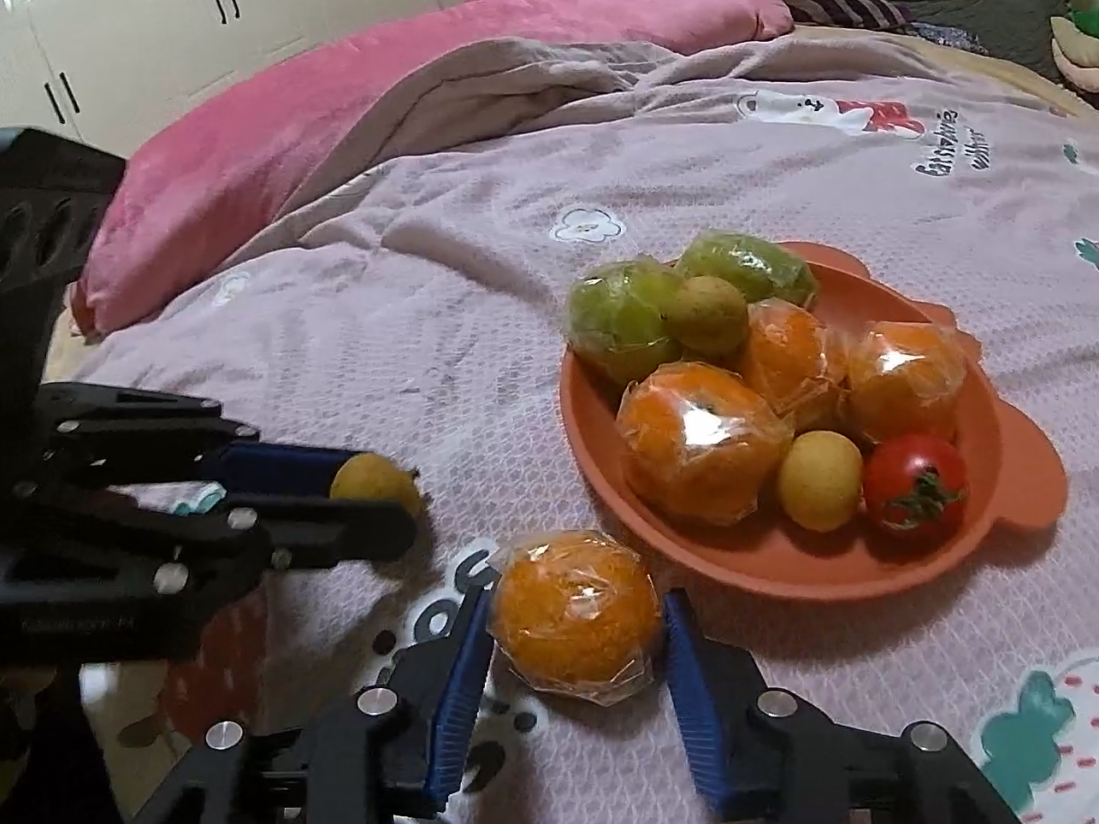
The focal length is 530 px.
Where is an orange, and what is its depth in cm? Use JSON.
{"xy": [702, 440], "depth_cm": 12.0}
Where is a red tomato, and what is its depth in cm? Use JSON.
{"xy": [916, 475], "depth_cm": 10.3}
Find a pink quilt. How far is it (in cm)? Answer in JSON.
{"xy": [208, 182], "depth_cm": 29.6}
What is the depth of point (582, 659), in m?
0.099
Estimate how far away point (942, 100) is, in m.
0.352
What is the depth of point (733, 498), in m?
0.123
